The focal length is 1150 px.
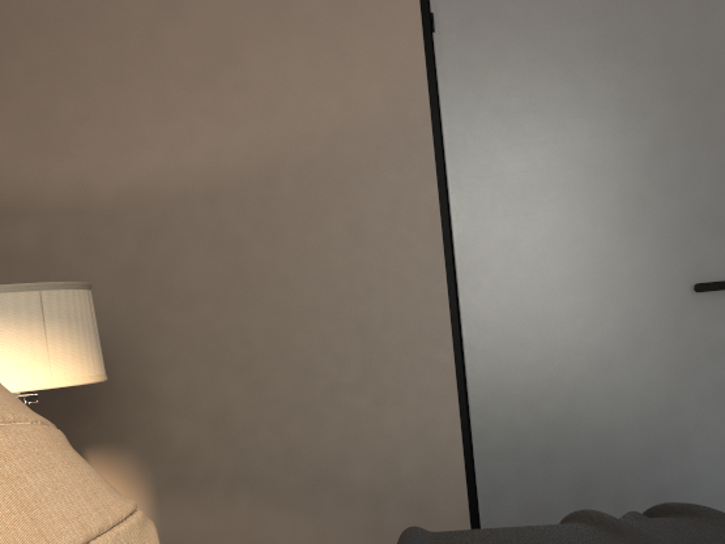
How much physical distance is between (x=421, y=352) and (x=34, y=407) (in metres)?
1.22

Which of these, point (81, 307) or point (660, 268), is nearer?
point (81, 307)

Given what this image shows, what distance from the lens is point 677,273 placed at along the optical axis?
3.46 metres

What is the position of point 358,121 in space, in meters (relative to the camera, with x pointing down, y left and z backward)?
(-0.46, 0.01, -3.53)

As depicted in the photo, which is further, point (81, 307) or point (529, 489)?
point (529, 489)

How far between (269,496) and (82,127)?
1282 millimetres

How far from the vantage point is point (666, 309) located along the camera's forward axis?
346cm

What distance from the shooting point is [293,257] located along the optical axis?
3530 mm

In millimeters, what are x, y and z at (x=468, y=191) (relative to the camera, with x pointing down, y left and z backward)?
(-248, -327, -3535)

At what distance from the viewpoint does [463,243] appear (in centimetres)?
353

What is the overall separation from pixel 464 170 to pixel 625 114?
52 cm

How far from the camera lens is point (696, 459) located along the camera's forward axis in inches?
135

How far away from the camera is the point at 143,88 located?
11.8 feet

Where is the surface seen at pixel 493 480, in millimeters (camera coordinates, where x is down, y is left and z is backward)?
(641, -400, -3495)

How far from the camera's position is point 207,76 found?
358 cm

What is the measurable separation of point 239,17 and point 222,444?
1.31 m

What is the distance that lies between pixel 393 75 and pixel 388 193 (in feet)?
1.19

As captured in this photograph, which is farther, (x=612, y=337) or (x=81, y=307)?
(x=612, y=337)

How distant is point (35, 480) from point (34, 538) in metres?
0.08

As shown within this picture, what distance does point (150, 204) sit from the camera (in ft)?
11.8

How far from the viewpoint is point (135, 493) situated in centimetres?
356
